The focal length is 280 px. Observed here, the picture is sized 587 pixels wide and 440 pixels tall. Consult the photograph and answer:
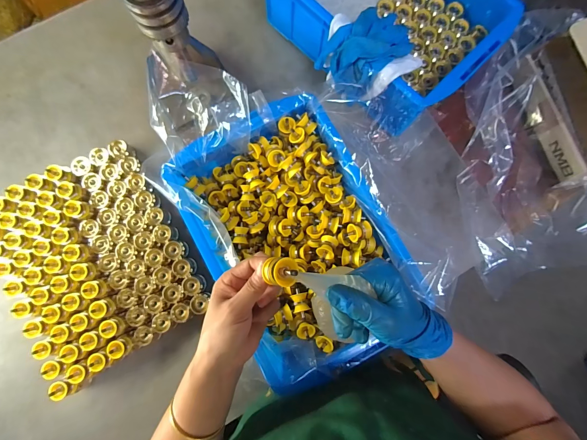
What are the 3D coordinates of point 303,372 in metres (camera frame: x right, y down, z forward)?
(0.011, 0.191, 0.346)

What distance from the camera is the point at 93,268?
16.86 inches

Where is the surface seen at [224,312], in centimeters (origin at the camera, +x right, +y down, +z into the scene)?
(-6.4, 8.5, 25.7)

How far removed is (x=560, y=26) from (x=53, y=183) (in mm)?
838

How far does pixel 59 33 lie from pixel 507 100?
2.677 feet

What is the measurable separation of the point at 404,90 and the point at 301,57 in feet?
0.722

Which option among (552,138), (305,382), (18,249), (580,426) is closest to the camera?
(305,382)

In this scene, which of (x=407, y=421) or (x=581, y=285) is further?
(x=581, y=285)

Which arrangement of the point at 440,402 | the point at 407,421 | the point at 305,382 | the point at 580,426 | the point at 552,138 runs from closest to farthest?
the point at 407,421
the point at 440,402
the point at 305,382
the point at 552,138
the point at 580,426

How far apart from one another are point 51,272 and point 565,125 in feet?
2.764

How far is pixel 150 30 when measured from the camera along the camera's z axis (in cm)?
27.5

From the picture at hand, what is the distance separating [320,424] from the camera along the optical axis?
0.264m

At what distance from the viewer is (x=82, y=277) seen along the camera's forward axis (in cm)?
41.8

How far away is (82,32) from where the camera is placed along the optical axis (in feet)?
1.725

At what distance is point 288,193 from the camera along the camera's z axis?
16.41 inches

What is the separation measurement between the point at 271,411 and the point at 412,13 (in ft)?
2.088

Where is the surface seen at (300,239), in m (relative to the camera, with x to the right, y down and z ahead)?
(0.009, 0.029, 0.417)

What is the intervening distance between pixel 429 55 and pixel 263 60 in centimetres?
28.4

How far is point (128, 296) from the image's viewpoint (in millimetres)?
435

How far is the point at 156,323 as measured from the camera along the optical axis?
431mm

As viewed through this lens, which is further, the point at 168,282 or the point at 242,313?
the point at 168,282

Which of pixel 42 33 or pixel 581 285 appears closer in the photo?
pixel 42 33

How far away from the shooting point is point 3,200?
0.425 metres
